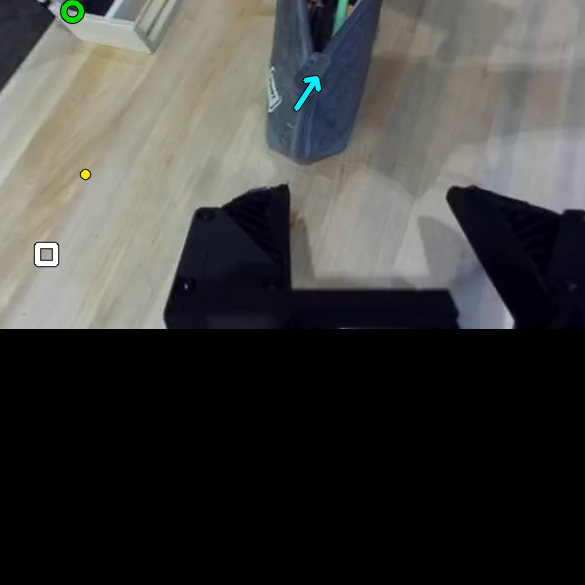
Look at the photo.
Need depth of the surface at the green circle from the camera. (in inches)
15.6 in
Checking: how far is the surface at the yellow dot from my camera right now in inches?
14.3 in
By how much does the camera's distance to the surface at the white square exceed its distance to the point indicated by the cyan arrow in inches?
3.0 in
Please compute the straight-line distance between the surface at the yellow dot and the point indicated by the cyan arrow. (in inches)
10.6 in
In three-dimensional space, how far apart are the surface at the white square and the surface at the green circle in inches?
10.5 in
